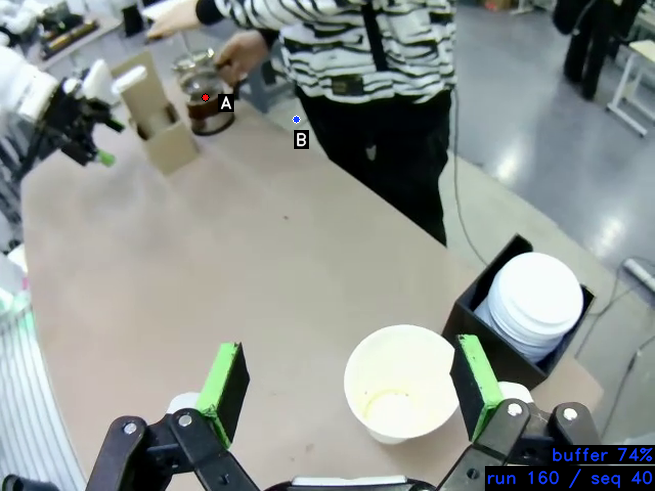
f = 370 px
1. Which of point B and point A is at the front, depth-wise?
point A
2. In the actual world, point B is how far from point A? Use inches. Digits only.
68.0
